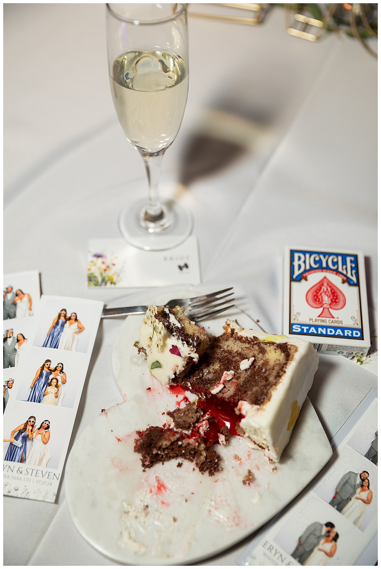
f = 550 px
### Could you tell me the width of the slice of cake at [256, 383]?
6.7 centimeters

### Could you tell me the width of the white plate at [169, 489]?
17.8 centimeters

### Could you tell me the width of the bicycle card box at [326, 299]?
7.1 centimeters

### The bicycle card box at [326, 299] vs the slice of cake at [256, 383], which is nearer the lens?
The slice of cake

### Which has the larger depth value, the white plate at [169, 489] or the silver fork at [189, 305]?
The silver fork

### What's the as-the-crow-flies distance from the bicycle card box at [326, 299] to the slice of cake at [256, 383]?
10.3 centimeters

